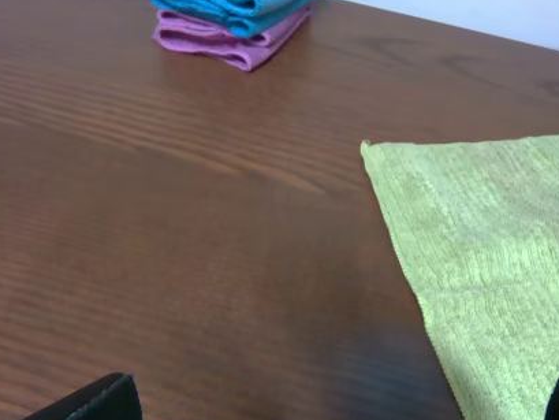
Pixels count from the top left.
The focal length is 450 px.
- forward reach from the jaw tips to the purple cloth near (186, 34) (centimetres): 37.7
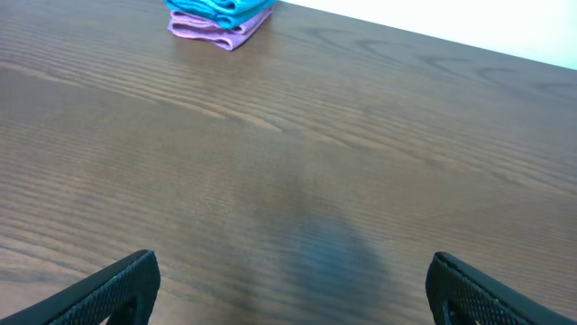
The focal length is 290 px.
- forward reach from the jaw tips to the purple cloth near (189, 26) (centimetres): 37.8
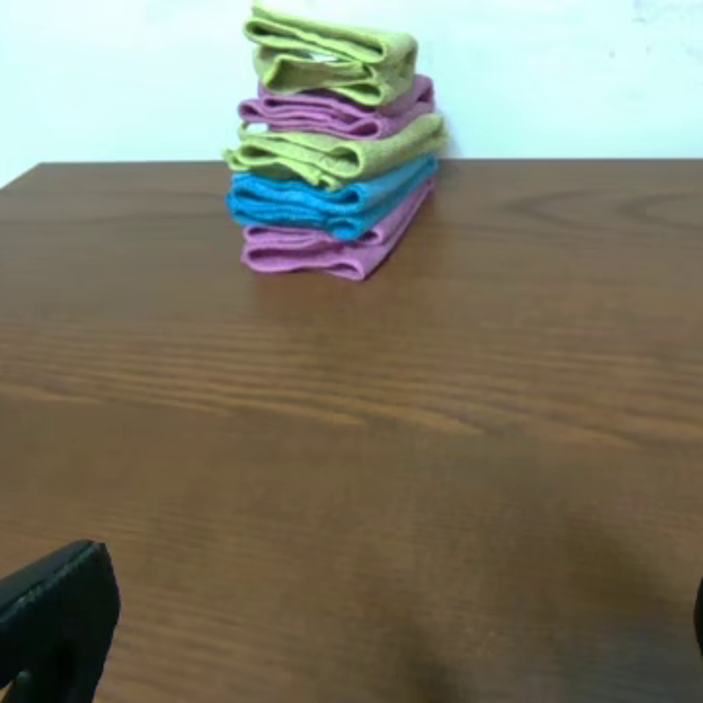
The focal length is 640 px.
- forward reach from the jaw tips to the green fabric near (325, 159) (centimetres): 36.9
